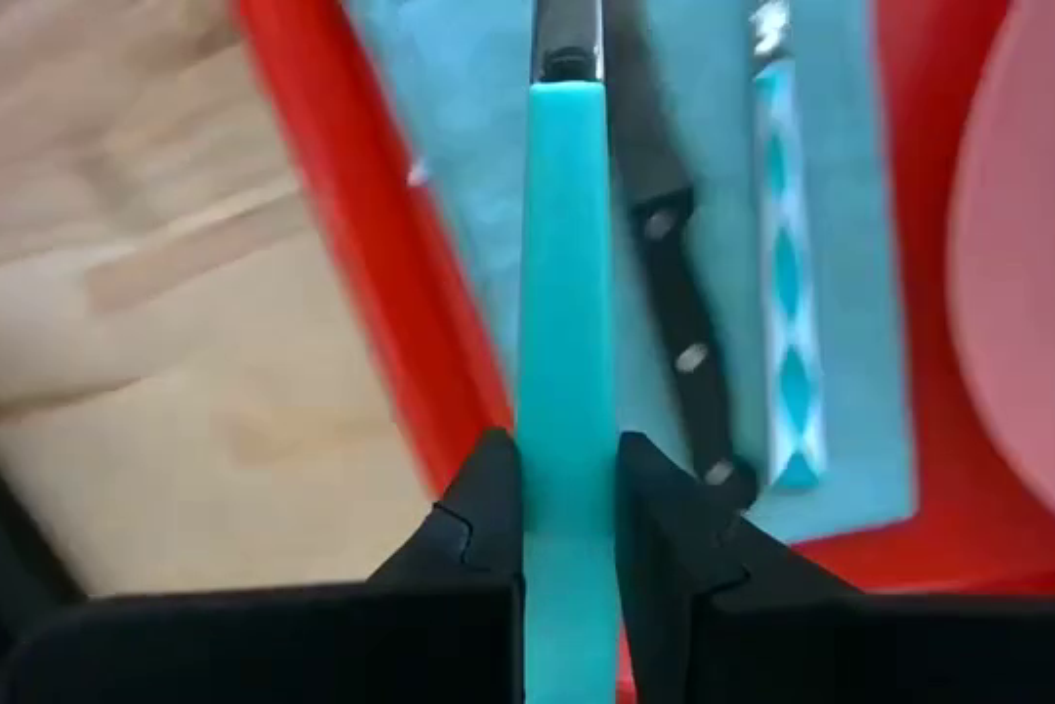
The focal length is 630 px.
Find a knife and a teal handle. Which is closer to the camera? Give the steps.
Knife: at (659, 184), depth ~ 18.0 cm
Teal handle: at (567, 417), depth ~ 9.3 cm
Compare the depths: 9.3 < 18.0
Closer to the camera: teal handle
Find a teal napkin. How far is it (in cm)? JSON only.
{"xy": [450, 47], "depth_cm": 17.1}
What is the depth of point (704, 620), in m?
0.064
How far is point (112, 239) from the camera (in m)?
0.217
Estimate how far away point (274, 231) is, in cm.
20.9
